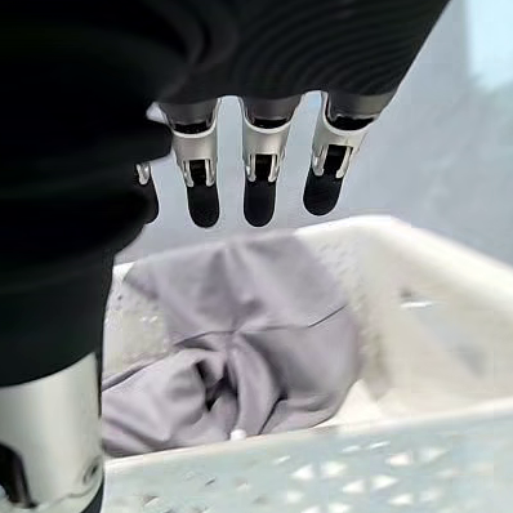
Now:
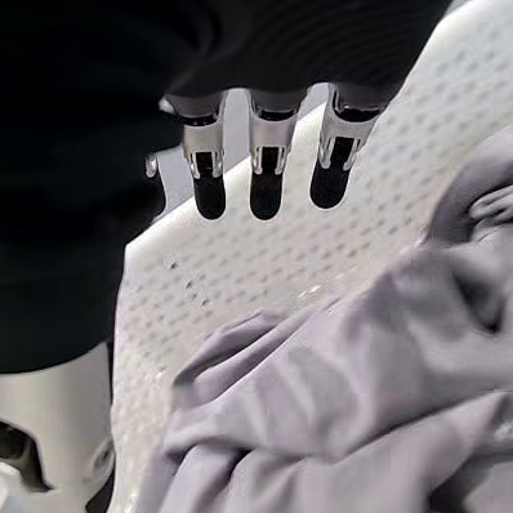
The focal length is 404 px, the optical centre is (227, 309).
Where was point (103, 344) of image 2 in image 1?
on the gripper
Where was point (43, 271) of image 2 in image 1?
on the gripper
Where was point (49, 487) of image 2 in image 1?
on the gripper
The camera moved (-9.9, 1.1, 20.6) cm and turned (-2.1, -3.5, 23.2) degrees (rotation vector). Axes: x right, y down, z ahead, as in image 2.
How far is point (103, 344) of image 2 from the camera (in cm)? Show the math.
Match in image 1: it moves with the camera, so can't triangulate
Estimated depth ≈ 6.7 cm
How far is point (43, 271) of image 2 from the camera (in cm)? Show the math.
Match in image 1: it moves with the camera, so can't triangulate
Estimated depth ≈ 5.1 cm
